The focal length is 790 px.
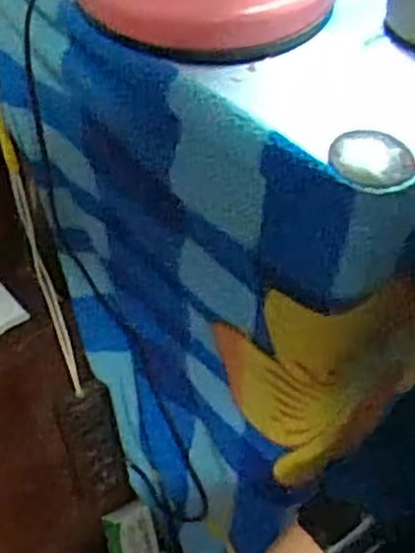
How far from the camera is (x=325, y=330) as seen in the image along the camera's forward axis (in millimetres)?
428

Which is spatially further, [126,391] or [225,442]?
[126,391]

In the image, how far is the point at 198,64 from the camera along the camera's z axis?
42.0cm

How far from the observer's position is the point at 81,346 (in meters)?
0.68

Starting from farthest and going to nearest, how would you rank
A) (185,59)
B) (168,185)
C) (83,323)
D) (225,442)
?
(83,323) → (225,442) → (168,185) → (185,59)

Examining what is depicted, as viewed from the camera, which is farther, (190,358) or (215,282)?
(190,358)

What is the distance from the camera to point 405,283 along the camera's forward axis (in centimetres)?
42.2

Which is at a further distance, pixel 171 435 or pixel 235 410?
pixel 171 435

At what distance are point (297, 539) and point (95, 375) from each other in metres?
0.29

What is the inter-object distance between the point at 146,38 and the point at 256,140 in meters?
0.10

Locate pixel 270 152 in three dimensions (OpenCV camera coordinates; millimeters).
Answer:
(29, -58, 375)

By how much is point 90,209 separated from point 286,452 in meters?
0.22

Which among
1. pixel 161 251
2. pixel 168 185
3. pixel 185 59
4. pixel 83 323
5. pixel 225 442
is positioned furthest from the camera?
pixel 83 323

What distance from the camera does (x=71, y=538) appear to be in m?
0.78

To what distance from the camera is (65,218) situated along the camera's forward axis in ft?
2.04

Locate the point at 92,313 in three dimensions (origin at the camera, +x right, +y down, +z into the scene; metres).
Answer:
(-0.097, 0.032, 0.661)

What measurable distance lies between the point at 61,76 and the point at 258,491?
32.9 centimetres

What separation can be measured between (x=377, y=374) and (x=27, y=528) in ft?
1.42

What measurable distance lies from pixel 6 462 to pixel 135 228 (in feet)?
0.96

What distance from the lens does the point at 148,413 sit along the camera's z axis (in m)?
0.69

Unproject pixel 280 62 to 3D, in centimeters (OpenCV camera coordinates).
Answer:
(3.9, -11.5, 43.2)

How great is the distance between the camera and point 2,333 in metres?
0.66

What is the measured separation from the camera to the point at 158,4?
43.0cm
